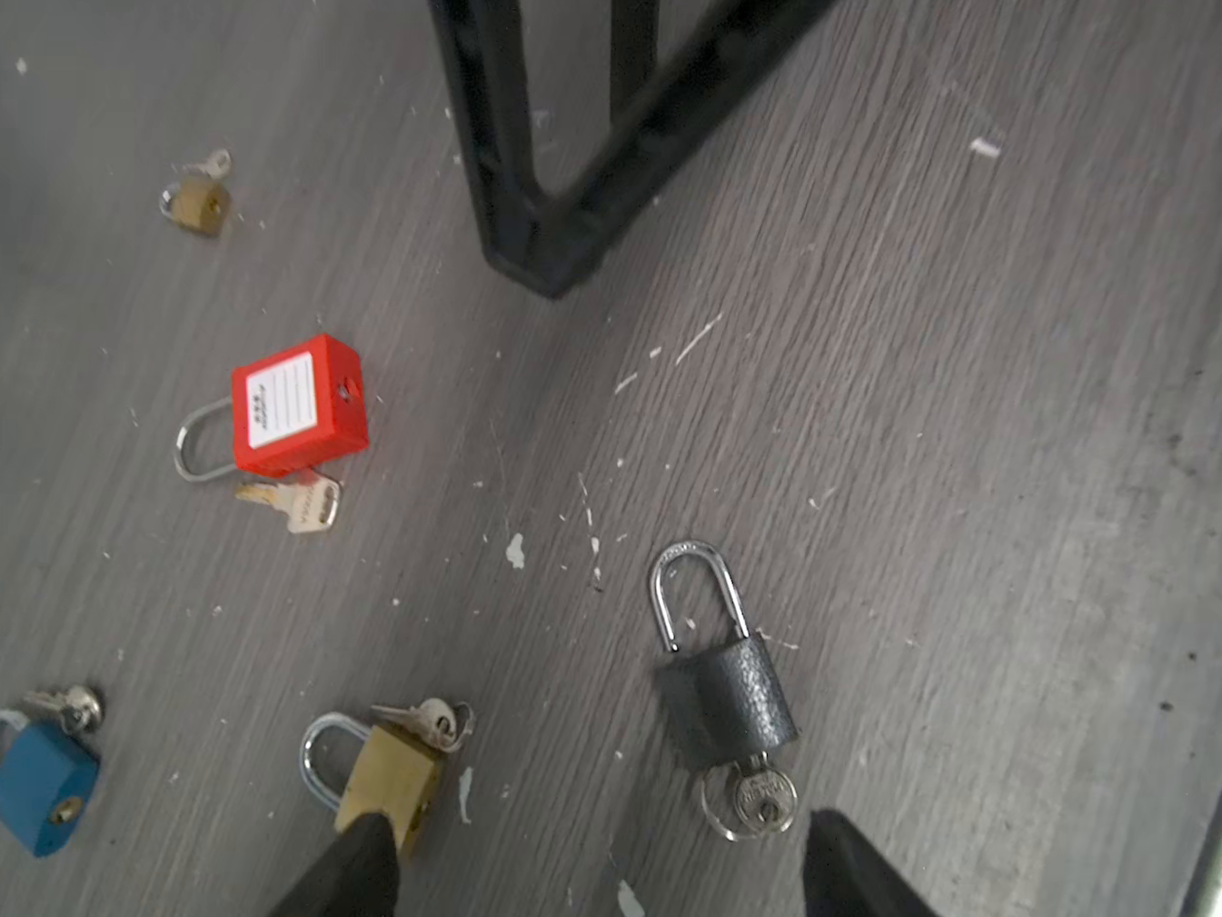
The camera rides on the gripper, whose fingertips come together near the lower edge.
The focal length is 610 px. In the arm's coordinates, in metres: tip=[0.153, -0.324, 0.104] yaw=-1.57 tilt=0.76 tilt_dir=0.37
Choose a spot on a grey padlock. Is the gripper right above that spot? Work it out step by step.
Grey padlock: pixel (728, 709)
Where the gripper would land: (683, 765)
Error right in the image ≈ 0.014 m
Error up in the image ≈ 0.015 m
Image right, in the arm's axes = (cos(yaw), sin(yaw)) = (cos(-1.57), sin(-1.57)) = (0.001, -1.000)
Image up, in the arm's axes = (-sin(yaw), cos(yaw)) = (1.000, 0.001)
Move = error right × image right + error up × image up = 0.014 × (0.001, -1.000) + 0.015 × (1.000, 0.001) = (0.015, -0.014) m
Goal = tip + move = (0.153, -0.324) + (0.015, -0.014) = (0.168, -0.338) m
Distance to move = √(0.015² + (-0.014)²) = 0.021 m
Lined up (within 0.02 m)? 0.021 ≥ 0.02, so no
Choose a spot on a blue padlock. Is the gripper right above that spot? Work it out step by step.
Blue padlock: pixel (44, 785)
Where the gripper would land: (683, 765)
Error right in the image ≈ -0.254 m
Error up in the image ≈ -0.018 m
Image right, in the arm's axes = (cos(yaw), sin(yaw)) = (cos(-1.57), sin(-1.57)) = (0.001, -1.000)
Image up, in the arm's axes = (-sin(yaw), cos(yaw)) = (1.000, 0.001)
Move = error right × image right + error up × image up = -0.254 × (0.001, -1.000) + (-0.018) × (1.000, 0.001) = (-0.018, 0.254) m
Goal = tip + move = (0.153, -0.324) + (-0.018, 0.254) = (0.135, -0.070) m
Distance to move = √((-0.018)² + 0.254²) = 0.255 m
Lined up (within 0.02 m)? 0.255 ≥ 0.02, so no
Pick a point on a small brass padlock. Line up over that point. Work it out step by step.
Small brass padlock: pixel (195, 205)
Where the gripper would land: (683, 765)
Error right in the image ≈ -0.213 m
Error up in the image ≈ 0.214 m
Image right, in the arm's axes = (cos(yaw), sin(yaw)) = (cos(-1.57), sin(-1.57)) = (0.001, -1.000)
Image up, in the arm's axes = (-sin(yaw), cos(yaw)) = (1.000, 0.001)
Move = error right × image right + error up × image up = -0.213 × (0.001, -1.000) + 0.214 × (1.000, 0.001) = (0.214, 0.213) m
Goal = tip + move = (0.153, -0.324) + (0.214, 0.213) = (0.367, -0.111) m
Distance to move = √(0.214² + 0.213²) = 0.302 m
Lined up already (within 0.02 m)? 0.302 ≥ 0.02, so no
